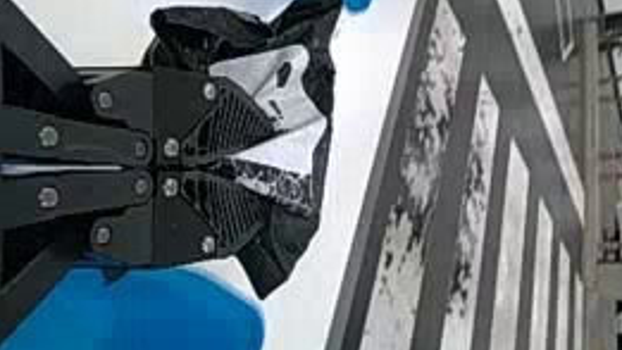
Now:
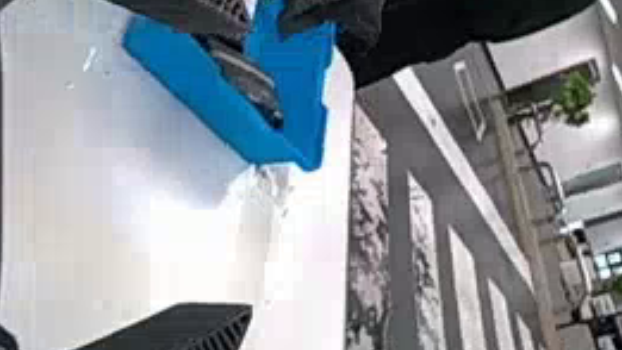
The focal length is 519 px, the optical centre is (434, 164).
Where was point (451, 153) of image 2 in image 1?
[531, 67]
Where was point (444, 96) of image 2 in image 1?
[537, 6]
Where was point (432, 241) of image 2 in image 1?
[491, 148]
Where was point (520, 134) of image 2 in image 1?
[609, 62]
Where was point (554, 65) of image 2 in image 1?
out of view
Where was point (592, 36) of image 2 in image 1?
out of view
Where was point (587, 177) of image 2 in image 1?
out of view
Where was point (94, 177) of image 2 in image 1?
out of view
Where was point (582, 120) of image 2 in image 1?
out of view
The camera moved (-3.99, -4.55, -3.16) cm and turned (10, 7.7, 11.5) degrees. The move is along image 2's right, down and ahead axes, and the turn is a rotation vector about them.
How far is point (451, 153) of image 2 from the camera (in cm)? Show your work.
In image 1: (531, 67)
Lens distortion: small
Without the rotation = (531, 67) rotated by (-10, -7.7, -11.5) degrees = (448, 149)
Disparity in y = 149 − 153 = -4 px, too small to triangulate
Depth by eye ≈ 526.2 cm
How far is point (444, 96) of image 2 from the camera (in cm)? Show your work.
In image 1: (537, 6)
Lens distortion: small
Without the rotation = (537, 6) rotated by (-10, -7.7, -11.5) degrees = (441, 92)
Disparity in y = 92 − 96 = -4 px, too small to triangulate
Depth by eye ≈ 591.8 cm
